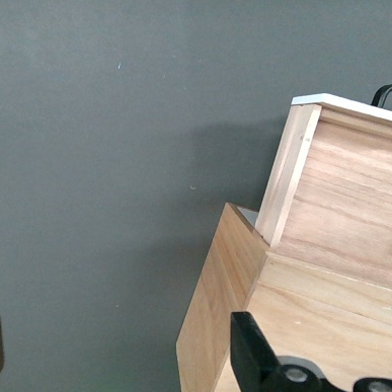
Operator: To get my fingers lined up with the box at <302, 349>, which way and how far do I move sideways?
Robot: Right 0.180 m
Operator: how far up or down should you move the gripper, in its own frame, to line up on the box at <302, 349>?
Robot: Down 0.128 m
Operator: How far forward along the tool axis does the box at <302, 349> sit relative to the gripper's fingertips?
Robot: Approximately 0.241 m
